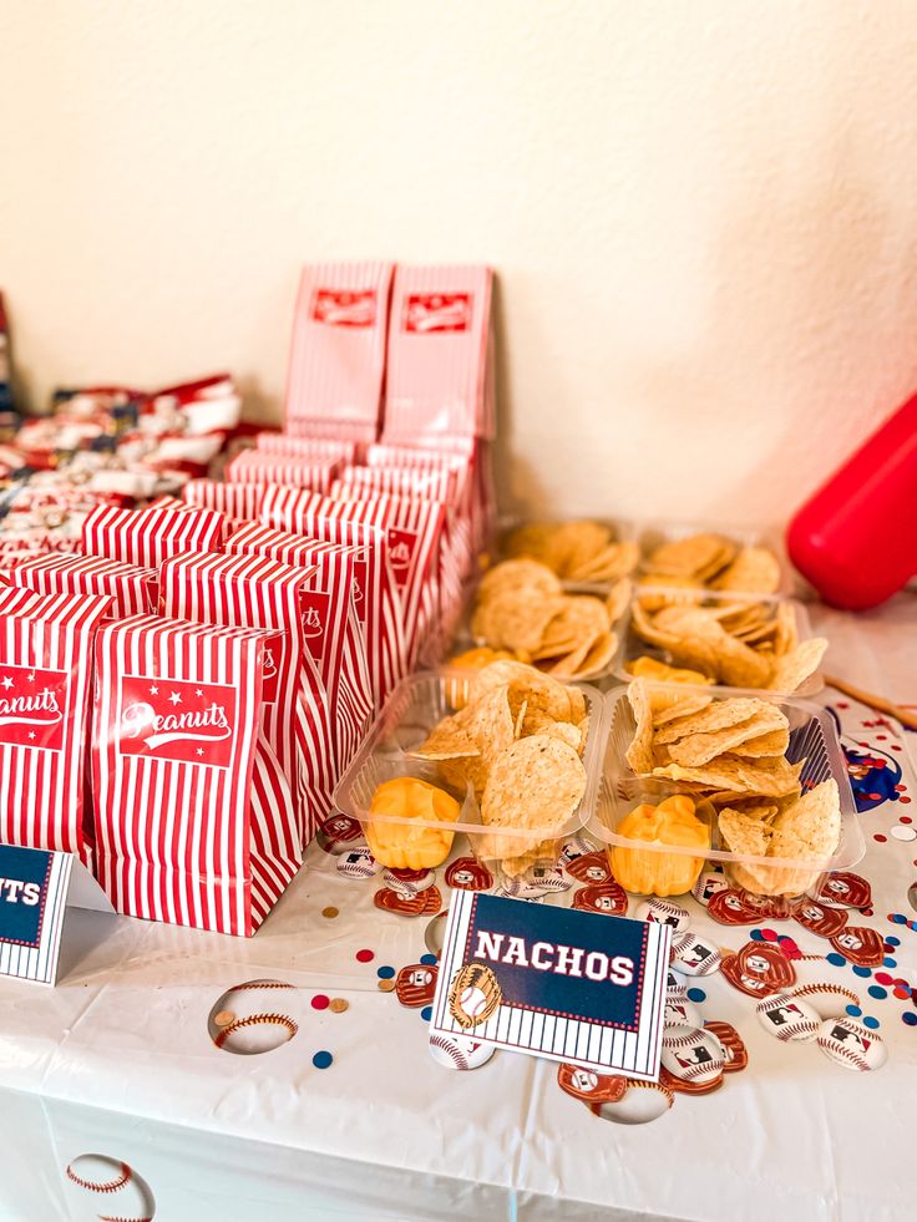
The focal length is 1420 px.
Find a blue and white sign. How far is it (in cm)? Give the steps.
Pixel: (555, 982)
Opposite edges: (442, 954), (662, 1012)
Apparent span = sqrt((662 - 442)^2 + (1012 - 954)^2) = 228 px
Physical span ≈ 12.3 cm
Depth = focal length * physical span / apparent span = 1420 * 12.3 / 228 = 76.6 cm
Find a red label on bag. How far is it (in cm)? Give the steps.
Pixel: (176, 720)
Opposite edges: (121, 710), (233, 730)
Apparent span = sqrt((233 - 121)^2 + (730 - 710)^2) = 114 px
Physical span ≈ 6.8 cm
Depth = focal length * physical span / apparent span = 1420 * 6.8 / 114 = 84.7 cm
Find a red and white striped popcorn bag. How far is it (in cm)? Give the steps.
Pixel: (187, 777)
Opposite edges: (162, 618), (214, 932)
Apparent span = sqrt((214 - 162)^2 + (932 - 618)^2) = 318 px
Physical span ≈ 19.0 cm
Depth = focal length * physical span / apparent span = 1420 * 19.0 / 318 = 84.8 cm
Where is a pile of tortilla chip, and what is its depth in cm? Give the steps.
Pixel: (515, 756)
Opposite edges: (505, 662), (525, 868)
Apparent span = sqrt((525 - 505)^2 + (868 - 662)^2) = 207 px
Physical span ≈ 13.2 cm
Depth = focal length * physical span / apparent span = 1420 * 13.2 / 207 = 90.6 cm
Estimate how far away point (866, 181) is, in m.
1.090
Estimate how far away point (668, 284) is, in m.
1.162
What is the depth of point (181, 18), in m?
1.135
